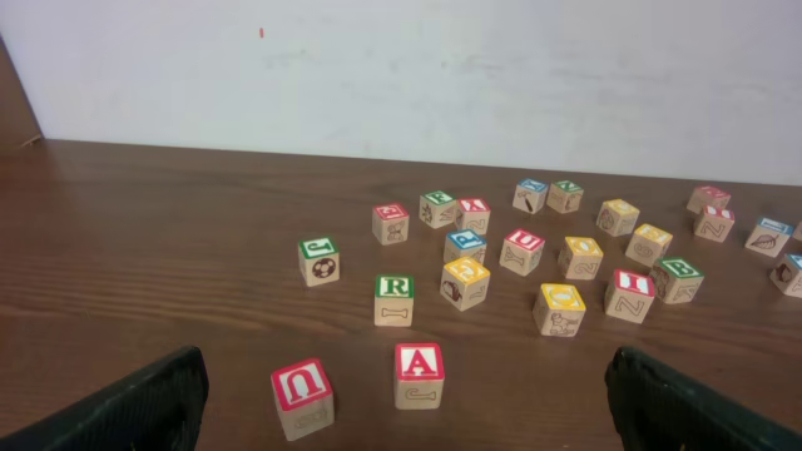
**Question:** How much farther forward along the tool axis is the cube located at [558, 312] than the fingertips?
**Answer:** 183 millimeters.

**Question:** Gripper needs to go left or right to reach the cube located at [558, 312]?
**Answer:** Right.

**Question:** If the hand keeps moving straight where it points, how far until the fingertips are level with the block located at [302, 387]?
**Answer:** 104 millimeters.

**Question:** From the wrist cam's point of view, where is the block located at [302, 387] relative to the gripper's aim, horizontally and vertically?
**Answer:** Left by 60 millimeters and down by 121 millimeters.

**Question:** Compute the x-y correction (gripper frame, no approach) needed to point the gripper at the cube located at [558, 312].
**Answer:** Right by 120 millimeters and down by 127 millimeters.

